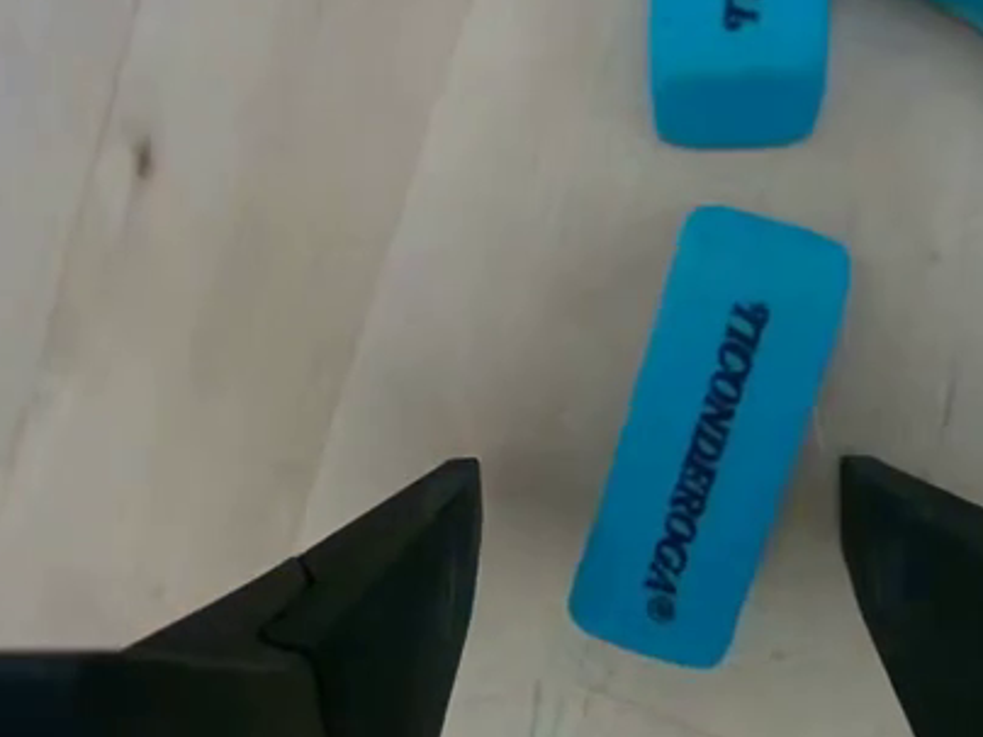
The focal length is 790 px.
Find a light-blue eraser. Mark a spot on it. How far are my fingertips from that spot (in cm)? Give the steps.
Where the fingertips would meet: at (658, 483), depth: about 11.0 cm
Light-blue eraser: at (750, 317), depth: about 9.0 cm
Forward = object depth - fingertip depth = 9.0 - 11.0 = -2.0 cm
Right of the fingertips: about 0.9 cm
Down from the fingertips: about -2.2 cm
Distance = sqrt(forward^2 + right^2 + down^2) = sqrt((-2.0)^2 + 0.9^2 + (-2.2)^2) = 3.1 cm
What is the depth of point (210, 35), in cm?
10.1
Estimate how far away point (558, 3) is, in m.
0.096
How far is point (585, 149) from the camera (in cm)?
9.8
